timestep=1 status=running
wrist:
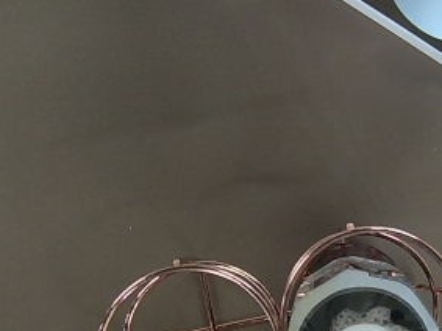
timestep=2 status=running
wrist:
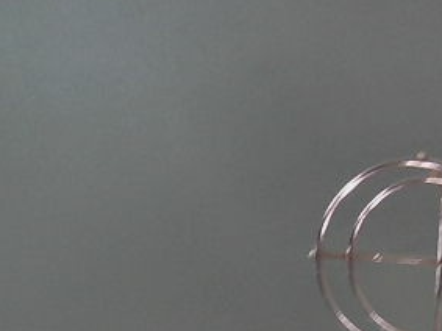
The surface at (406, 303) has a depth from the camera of 50.8 cm.
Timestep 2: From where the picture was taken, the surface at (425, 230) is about 51.5 cm away.
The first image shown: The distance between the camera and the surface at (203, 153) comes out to 46.5 cm.
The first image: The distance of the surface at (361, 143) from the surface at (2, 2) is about 24.0 cm.
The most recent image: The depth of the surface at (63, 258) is 61.4 cm.
